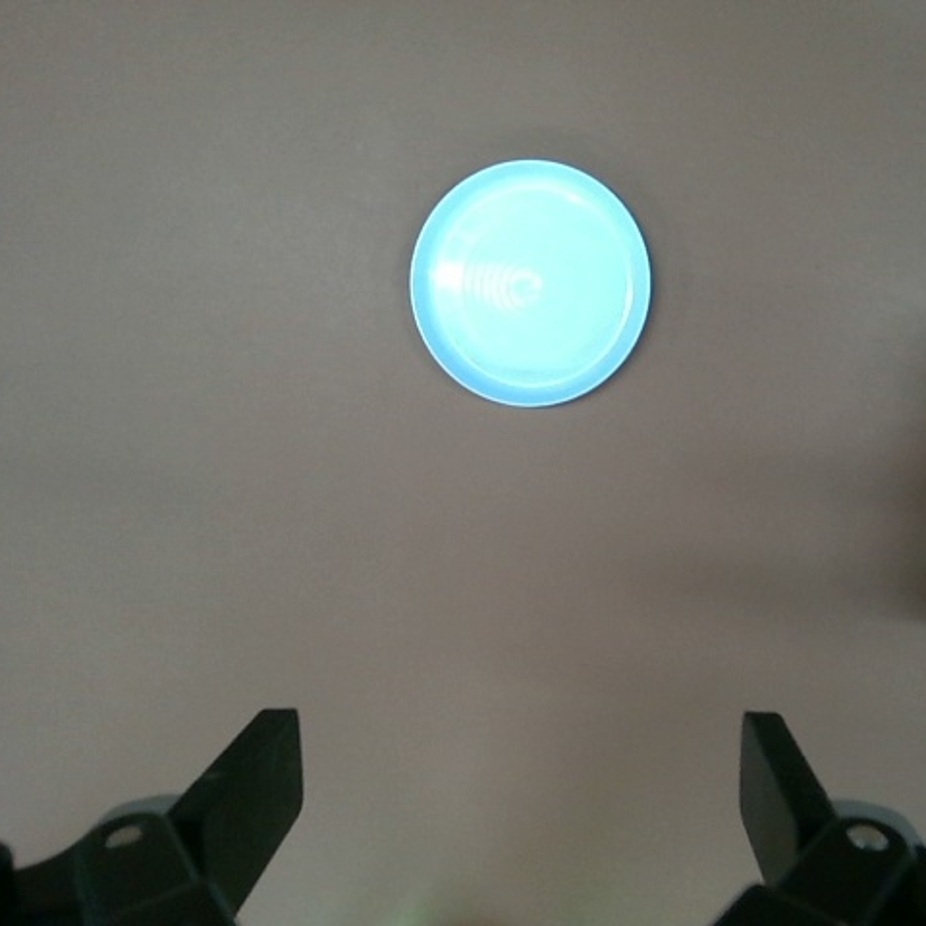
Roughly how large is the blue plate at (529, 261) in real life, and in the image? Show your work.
Physical size ≈ 18.5 cm
Edges: (530, 161), (530, 406)
Apparent size = 406 - 161 = 245 px
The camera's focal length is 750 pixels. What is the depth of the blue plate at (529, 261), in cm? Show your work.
Depth = focal length × physical size / apparent size = 750 × 18.5 / 245 = 56.6 cm
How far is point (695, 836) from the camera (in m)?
0.659
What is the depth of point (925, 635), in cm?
61.9
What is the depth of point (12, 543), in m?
0.648
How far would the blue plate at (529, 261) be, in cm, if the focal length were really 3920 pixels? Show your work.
Depth = focal length × physical size / apparent size = 3920 × 18.5 / 245 = 296.0 cm
